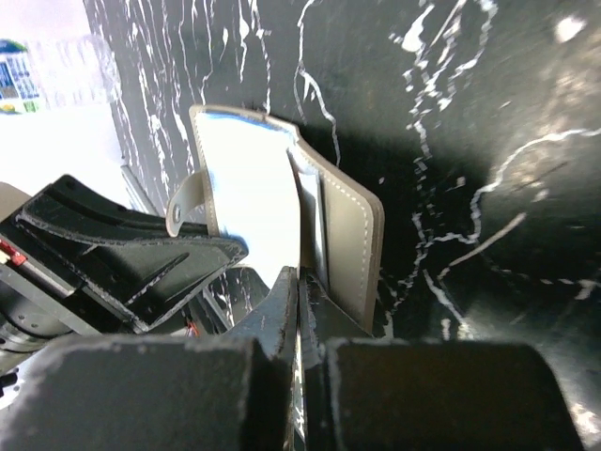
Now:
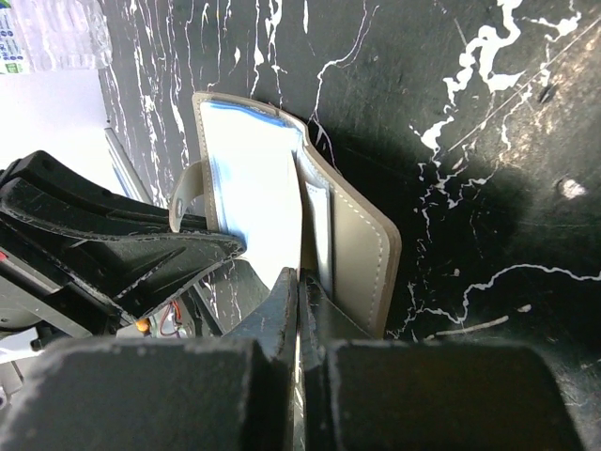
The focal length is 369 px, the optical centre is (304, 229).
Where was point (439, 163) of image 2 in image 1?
[424, 64]
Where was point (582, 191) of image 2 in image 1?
[581, 25]
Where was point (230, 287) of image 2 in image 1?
[243, 292]
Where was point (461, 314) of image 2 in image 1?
[473, 230]
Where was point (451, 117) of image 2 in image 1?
[429, 7]
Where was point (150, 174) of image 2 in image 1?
[162, 196]
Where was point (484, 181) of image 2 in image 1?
[473, 63]
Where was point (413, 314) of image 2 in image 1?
[423, 250]
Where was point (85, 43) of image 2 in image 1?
[96, 79]
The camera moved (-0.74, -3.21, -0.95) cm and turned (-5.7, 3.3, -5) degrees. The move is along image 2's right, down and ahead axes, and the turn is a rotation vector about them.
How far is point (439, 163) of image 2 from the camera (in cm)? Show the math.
Match in image 1: (424, 64)
Lens distortion: small
Corrected for the turn = (424, 64) rotated by (5.7, -3.3, 5) degrees = (422, 32)
Parallax in y = 32 - 163 = -131 px
Pixels from centre = 32 - 229 = -197 px
Depth = (focal length * move down - pixels from centre * move ahead) / parallax = (369 * (-3.21) - (-197) * (-0.95)) / (-131) = (-1184.49 - 187.15) / (-131) = -1371.64 / (-131) = 10.5 cm
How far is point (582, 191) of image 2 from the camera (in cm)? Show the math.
Match in image 1: (581, 25)
Lens distortion: small
Corrected for the turn = (581, 25) rotated by (5.7, -3.3, 5) degrees = (582, 10)
Parallax in y = 10 - 191 = -181 px
Pixels from centre = 10 - 229 = -219 px
Depth = (focal length * move down - pixels from centre * move ahead) / parallax = (369 * (-3.21) - (-219) * (-0.95)) / (-181) = (-1184.49 - 208.05) / (-181) = -1392.54 / (-181) = 7.7 cm
